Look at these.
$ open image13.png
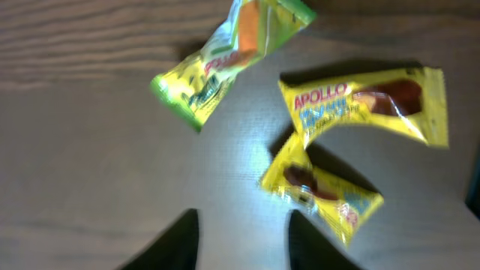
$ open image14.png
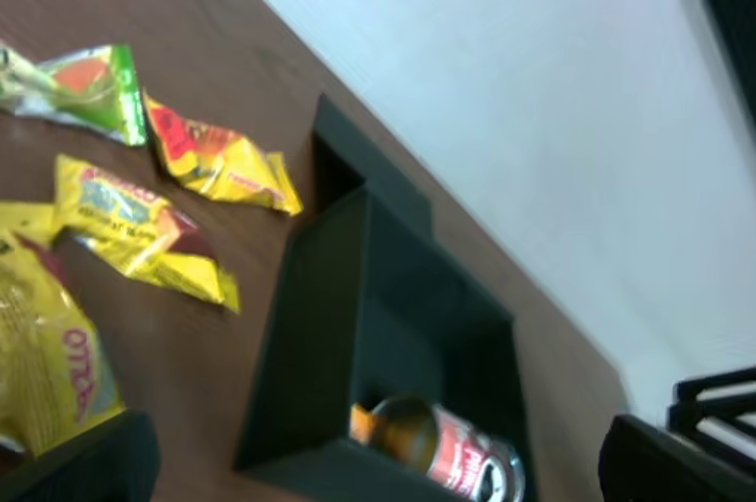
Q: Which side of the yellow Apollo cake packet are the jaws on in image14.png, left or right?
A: right
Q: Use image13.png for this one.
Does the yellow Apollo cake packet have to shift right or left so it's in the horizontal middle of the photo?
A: left
